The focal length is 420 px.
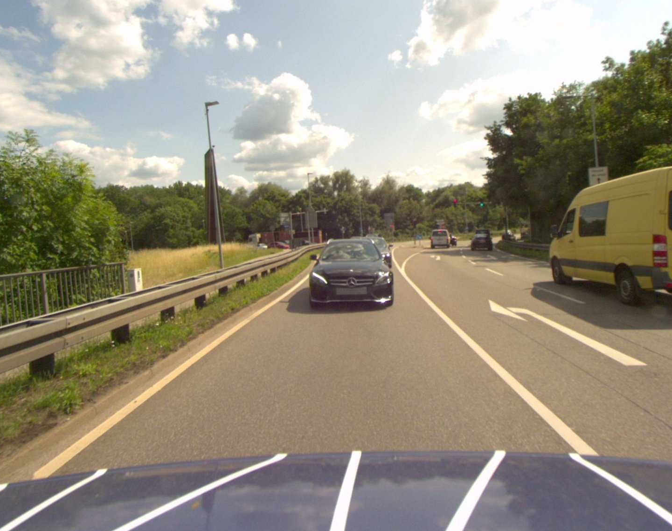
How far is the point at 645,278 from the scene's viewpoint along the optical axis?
7.88 m

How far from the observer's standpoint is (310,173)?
46017 mm

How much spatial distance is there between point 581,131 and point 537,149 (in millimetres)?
5826

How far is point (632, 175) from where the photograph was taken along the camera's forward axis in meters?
21.6

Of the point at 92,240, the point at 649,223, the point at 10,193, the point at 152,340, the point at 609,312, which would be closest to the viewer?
the point at 152,340

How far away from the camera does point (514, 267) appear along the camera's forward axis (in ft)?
64.8

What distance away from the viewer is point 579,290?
35.0 feet

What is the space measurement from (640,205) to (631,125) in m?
16.5

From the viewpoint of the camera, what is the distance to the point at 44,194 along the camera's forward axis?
8836 mm

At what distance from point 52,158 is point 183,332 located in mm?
5239

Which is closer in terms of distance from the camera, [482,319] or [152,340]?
[152,340]

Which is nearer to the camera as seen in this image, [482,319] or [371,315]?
[482,319]

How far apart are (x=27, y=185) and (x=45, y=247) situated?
1386 mm

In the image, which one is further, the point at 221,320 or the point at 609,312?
the point at 609,312

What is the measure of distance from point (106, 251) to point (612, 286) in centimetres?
1110

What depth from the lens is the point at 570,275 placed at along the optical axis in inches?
424

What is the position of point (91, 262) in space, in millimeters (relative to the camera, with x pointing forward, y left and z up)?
(9640, 5302, 95)

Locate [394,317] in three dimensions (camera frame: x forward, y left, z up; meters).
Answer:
(8.74, -1.26, -1.05)

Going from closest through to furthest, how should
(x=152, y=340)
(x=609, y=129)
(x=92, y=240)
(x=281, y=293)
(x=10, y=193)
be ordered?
(x=152, y=340) < (x=10, y=193) < (x=92, y=240) < (x=281, y=293) < (x=609, y=129)

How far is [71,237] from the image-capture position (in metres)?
9.48

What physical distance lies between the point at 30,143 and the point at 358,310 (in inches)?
294

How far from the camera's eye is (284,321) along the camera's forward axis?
8.42 m

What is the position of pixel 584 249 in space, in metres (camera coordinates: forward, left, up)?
(9.91, -6.03, 0.41)
